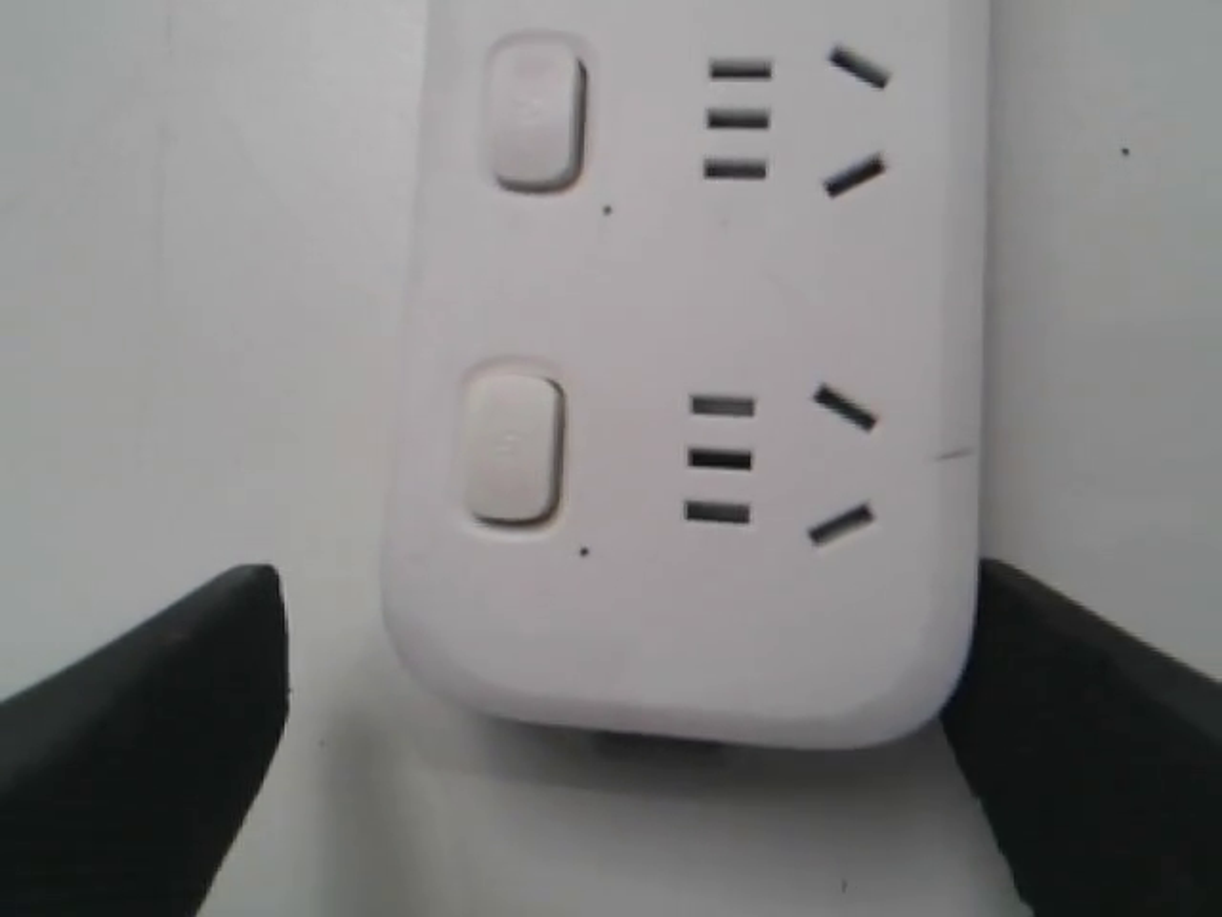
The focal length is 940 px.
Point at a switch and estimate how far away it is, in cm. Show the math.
Position in the image: (537, 75)
Opposite edges: (532, 192), (538, 39)
Span in pixels = √((538 - 532)² + (192 - 39)²) = 153 px
Real span ≈ 2.0 cm
Distance from the camera = focal length × real span / span in pixels = 940 × 2.0 / 153 = 12.3 cm
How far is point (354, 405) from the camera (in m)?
0.146
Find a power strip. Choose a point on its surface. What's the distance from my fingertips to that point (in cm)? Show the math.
Where the fingertips would meet: at (620, 666), depth ≈ 12.0 cm
Power strip: at (690, 467), depth ≈ 11.2 cm
Forward = object depth - fingertip depth = 11.2 - 12.0 = -0.8 cm
Right of the fingertips ≈ 0.8 cm
Down from the fingertips ≈ -2.6 cm
Total distance = √(forward² + right² + down²) = √((-0.8)² + 0.8² + (-2.6)²) = 2.8 cm
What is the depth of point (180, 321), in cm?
15.1
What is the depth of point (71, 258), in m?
0.154
